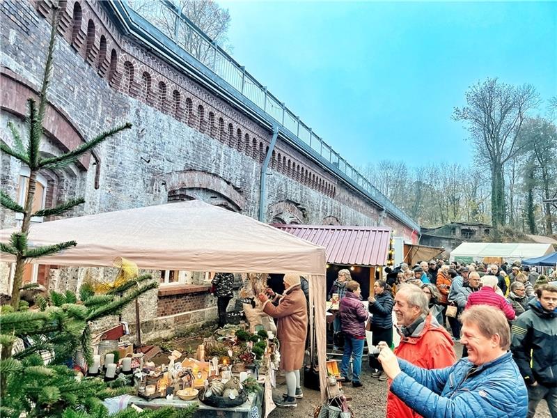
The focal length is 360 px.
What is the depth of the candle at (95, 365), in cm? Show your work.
Edges: (99, 354), (91, 374)
Real span ≈ 21.6 cm
Apparent span = √((99 − 91)² + (374 − 354)²) = 22 px
Distance from the camera = focal length × real span ÷ apparent span = 360 × 21.6 ÷ 22 = 353.5 cm
